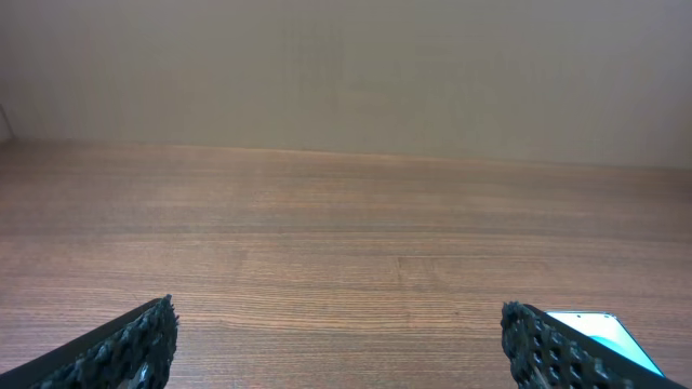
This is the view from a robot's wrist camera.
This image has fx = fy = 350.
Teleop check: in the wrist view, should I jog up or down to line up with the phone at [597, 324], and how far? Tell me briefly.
You need 6.6 in down.
